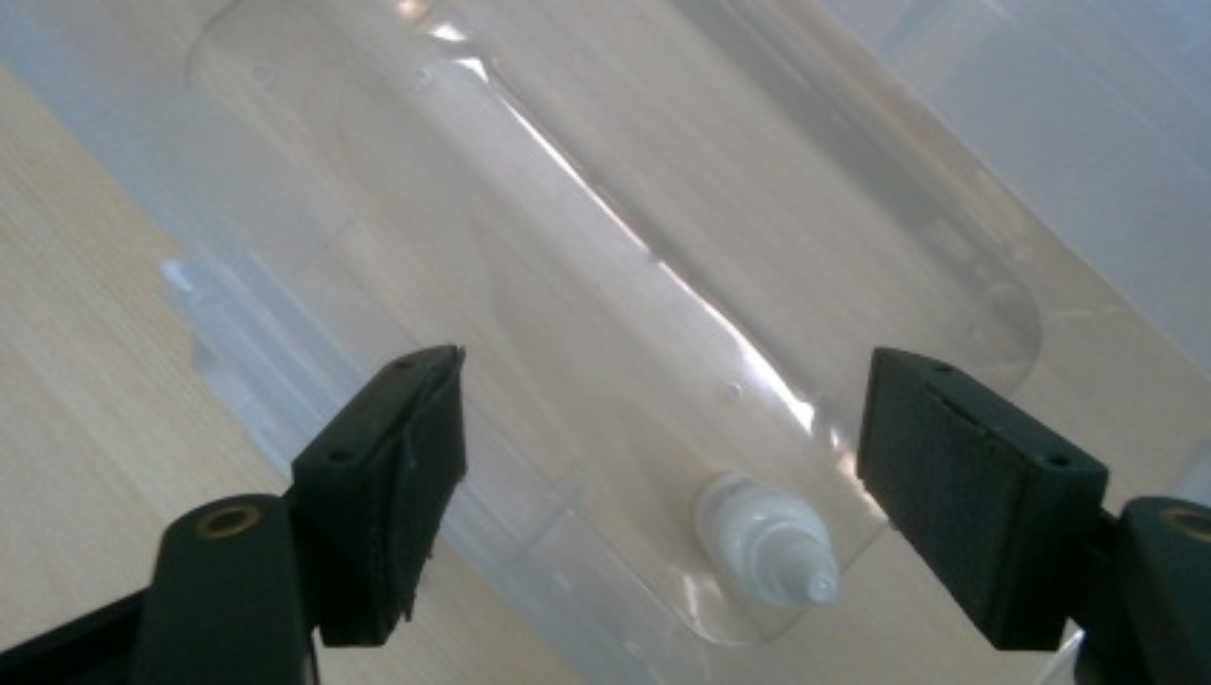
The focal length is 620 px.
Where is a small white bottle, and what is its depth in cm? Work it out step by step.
Position in the image: (764, 535)
Opposite edges: (745, 589), (791, 497)
Size in pixels = √((791 - 745)² + (589 - 497)²) = 103 px
Physical size ≈ 3.6 cm
Depth = focal length · physical size / size in pixels = 620 · 3.6 / 103 = 21.7 cm
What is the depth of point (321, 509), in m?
0.07
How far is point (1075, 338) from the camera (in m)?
0.23
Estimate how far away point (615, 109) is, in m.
0.23
